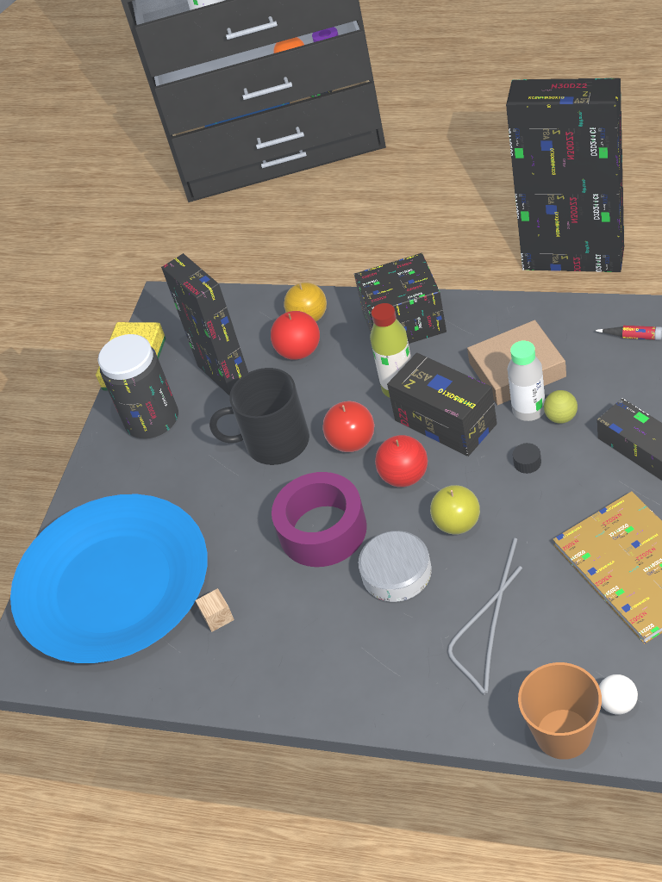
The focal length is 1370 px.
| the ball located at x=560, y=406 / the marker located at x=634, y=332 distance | 0.18m |
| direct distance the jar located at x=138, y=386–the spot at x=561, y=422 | 0.55m |
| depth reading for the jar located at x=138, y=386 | 1.79m |
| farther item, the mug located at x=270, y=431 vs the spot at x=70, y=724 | the spot at x=70, y=724 |
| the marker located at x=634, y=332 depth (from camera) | 1.82m |
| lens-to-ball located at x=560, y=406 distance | 1.73m |
